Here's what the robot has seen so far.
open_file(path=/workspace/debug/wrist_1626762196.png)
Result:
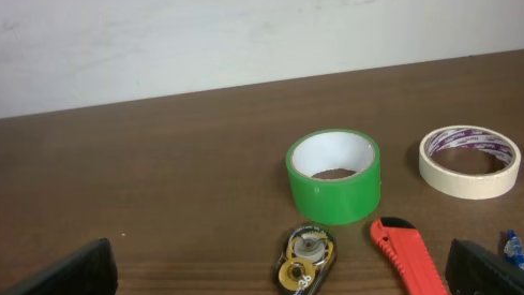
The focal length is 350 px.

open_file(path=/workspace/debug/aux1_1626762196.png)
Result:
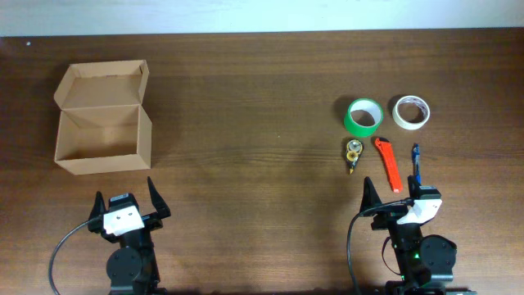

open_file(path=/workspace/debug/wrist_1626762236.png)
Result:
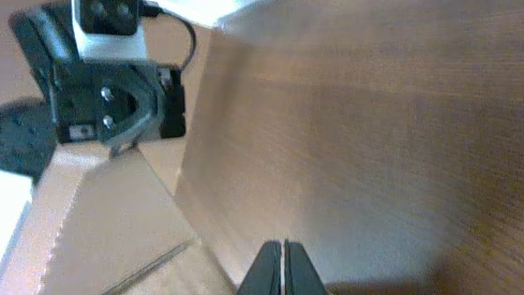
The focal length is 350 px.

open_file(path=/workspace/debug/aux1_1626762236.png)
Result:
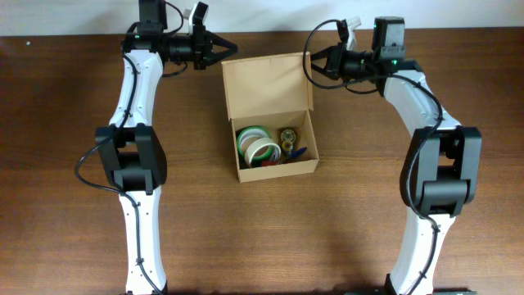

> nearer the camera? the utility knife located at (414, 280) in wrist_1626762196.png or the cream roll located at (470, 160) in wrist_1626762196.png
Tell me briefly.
The utility knife, I think.
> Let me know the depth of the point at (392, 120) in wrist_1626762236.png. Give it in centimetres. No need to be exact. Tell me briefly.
Somewhere near 29 centimetres.
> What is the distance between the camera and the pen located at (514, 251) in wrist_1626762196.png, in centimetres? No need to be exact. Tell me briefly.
Roughly 25 centimetres from the viewpoint.
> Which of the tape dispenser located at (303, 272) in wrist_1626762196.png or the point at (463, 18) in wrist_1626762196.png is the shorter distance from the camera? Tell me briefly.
That's the tape dispenser located at (303, 272) in wrist_1626762196.png.
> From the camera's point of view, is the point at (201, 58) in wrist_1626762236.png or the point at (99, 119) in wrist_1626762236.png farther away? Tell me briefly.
The point at (201, 58) in wrist_1626762236.png is further.
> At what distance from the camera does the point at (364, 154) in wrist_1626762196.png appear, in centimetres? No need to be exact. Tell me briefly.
Estimated at 34 centimetres.
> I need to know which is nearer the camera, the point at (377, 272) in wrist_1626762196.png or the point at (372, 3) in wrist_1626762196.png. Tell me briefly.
The point at (377, 272) in wrist_1626762196.png, it seems.
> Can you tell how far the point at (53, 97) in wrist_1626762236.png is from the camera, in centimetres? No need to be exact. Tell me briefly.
Around 27 centimetres.
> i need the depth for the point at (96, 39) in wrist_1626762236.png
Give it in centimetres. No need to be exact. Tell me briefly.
Roughly 28 centimetres from the viewpoint.
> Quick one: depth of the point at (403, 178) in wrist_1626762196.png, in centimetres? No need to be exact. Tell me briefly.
35 centimetres, roughly.
